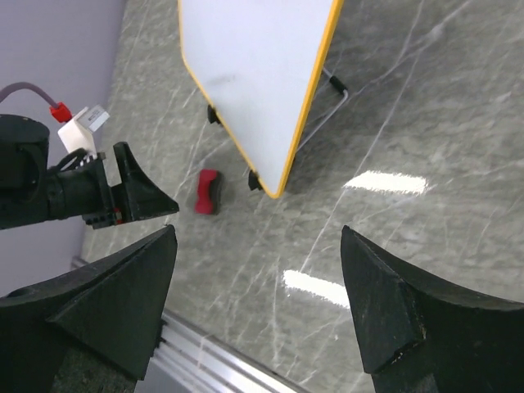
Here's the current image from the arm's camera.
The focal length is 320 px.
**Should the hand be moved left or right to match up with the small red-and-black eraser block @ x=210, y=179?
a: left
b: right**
a: left

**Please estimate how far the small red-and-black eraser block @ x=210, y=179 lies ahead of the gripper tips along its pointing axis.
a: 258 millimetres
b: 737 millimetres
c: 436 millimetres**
a: 258 millimetres

